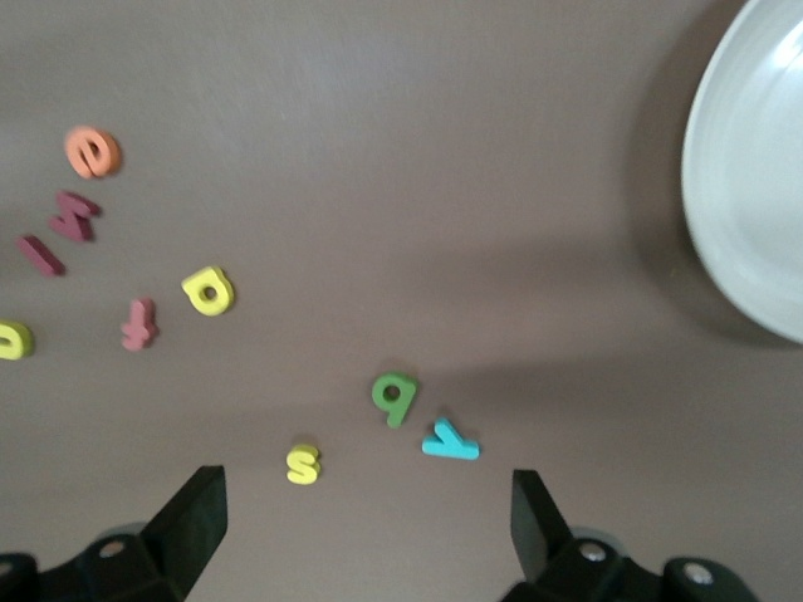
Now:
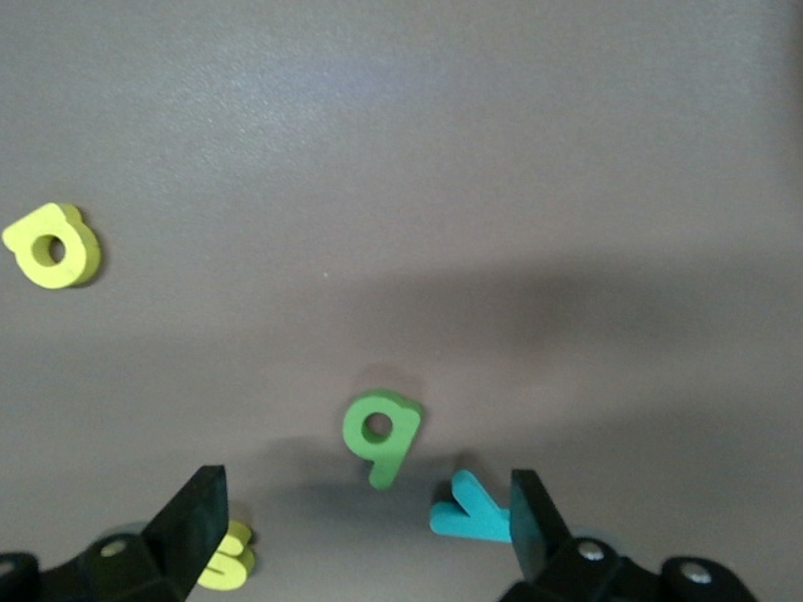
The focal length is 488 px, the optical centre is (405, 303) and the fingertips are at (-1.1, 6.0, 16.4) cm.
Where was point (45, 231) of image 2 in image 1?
[206, 283]
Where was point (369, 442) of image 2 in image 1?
[386, 401]
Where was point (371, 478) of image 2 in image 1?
[388, 421]
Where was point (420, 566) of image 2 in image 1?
[417, 472]
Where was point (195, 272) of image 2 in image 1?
[286, 302]
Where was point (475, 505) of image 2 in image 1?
[447, 437]
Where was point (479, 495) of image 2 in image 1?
[449, 431]
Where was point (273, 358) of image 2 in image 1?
[331, 354]
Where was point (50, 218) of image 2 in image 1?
[210, 276]
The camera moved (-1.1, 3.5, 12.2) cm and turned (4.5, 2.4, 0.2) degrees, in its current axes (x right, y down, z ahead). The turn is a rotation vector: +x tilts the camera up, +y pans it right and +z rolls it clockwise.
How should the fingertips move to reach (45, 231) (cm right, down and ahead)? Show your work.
Same point in image 1: (206, 283)
Lens distortion: small
Without the rotation = (206, 283) rotated by (-4.5, -2.4, -0.2) degrees = (182, 322)
Disparity in x = 182 - 45 = 137 px
Pixels from centre = 182 - 405 = -223 px
Depth = (focal length * move right - pixels from centre * move ahead) / disparity = (488 * (-1.1) - (-223) * 12.2) / 137 = (-536.8 - (-2720.6)) / 137 = 2183.8 / 137 = 15.9 cm
Right of the camera ≈ -11.9 cm
Down from the camera ≈ -2.4 cm
Offset = (right, down, depth) - fingertips = (-11.9, -2.4, 15.9) - (-1.1, 6.0, 16.4) = (-10.8, -8.4, -0.5) cm
Is that point where the fingertips would close? no
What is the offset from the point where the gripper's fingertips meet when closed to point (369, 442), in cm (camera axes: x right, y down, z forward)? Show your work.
Same point in image 1: (386, 401)
Lens distortion: small
Without the rotation = (386, 401) rotated by (-4.5, -2.4, -0.2) degrees = (365, 442)
Disparity in x = 365 - 369 = -4 px, too small to triangulate
Depth by eye ≈ 16.5 cm
Right of the camera = (x - centre x) * depth / focal length = (369 - 405) * 16.5 / 488 = -1.2 cm
Down from the camera = (y - centre y) * depth / focal length = (442 - 303) * 16.5 / 488 = 4.7 cm
Offset = (right, down, depth) - fingertips = (-1.2, 4.7, 16.5) - (-1.1, 6.0, 16.4) = (-0.1, -1.3, 0.1) cm
Is that point where the fingertips would close? maybe
